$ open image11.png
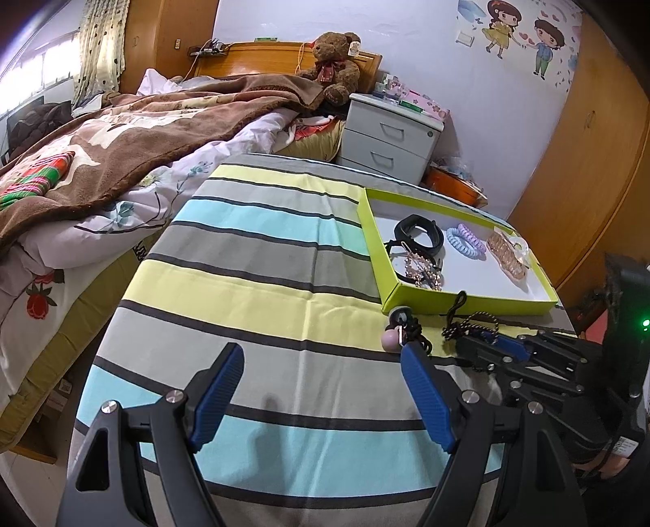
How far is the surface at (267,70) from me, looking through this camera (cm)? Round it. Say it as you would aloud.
One hundred eighteen centimetres

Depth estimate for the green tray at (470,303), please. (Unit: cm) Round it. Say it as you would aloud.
Nineteen centimetres

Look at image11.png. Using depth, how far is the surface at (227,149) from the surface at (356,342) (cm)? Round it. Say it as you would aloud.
Fifty-one centimetres

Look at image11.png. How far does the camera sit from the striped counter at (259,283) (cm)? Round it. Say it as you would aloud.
Nineteen centimetres

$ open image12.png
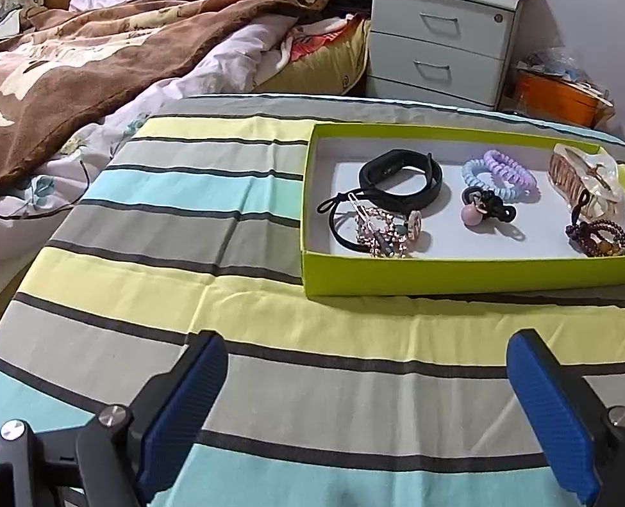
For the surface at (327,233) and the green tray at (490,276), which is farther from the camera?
The surface at (327,233)

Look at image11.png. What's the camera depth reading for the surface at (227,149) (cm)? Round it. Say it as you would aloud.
Forty-eight centimetres

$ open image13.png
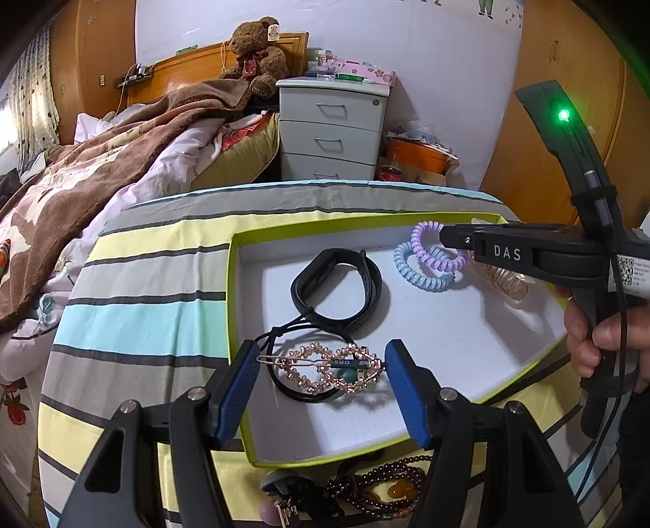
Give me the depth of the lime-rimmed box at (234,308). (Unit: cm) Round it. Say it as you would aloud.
Fourteen centimetres

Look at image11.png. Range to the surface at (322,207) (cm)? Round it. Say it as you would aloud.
Twenty-eight centimetres

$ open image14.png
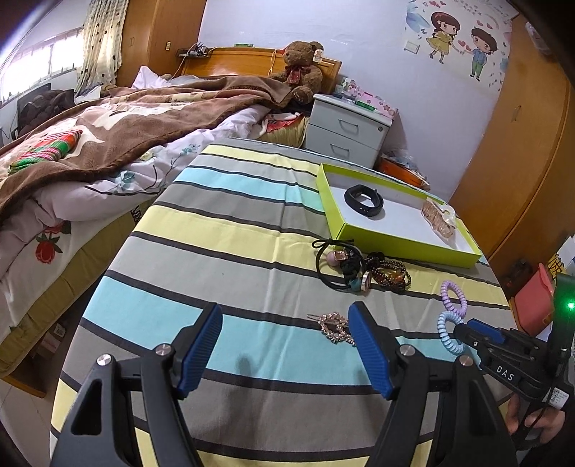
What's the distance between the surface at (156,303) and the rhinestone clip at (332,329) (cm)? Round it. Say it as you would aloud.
Fourteen centimetres

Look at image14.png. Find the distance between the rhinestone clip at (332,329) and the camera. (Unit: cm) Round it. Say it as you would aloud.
Sixteen centimetres

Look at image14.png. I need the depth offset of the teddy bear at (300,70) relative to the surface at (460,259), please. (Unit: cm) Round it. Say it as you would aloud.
Sixty-nine centimetres

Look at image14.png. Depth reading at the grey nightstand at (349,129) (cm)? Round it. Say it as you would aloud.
Ninety-three centimetres

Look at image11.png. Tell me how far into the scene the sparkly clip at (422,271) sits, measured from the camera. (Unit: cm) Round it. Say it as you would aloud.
Twenty-two centimetres

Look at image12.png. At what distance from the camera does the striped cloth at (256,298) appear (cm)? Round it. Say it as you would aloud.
Twenty-two centimetres

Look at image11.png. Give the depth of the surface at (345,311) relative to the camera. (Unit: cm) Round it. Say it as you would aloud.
Nineteen centimetres

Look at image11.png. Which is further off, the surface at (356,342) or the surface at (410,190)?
The surface at (410,190)

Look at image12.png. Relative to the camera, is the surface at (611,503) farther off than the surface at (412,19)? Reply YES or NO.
NO

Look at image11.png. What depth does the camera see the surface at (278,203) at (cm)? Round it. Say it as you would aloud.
Twenty-seven centimetres

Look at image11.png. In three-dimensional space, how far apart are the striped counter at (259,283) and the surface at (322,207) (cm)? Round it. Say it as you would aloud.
Thirteen centimetres

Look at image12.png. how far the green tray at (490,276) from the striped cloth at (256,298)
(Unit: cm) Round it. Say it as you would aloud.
Thirteen centimetres

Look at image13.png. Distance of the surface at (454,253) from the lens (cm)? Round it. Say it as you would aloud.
Twenty centimetres

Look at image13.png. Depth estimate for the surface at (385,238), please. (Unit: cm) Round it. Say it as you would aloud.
Twenty-one centimetres

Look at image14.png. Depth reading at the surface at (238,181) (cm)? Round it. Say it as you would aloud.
Twenty-eight centimetres

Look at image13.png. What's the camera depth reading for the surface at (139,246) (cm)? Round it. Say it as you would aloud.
Twenty centimetres

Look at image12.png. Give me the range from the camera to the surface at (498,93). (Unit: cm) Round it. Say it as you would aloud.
Ninety-one centimetres

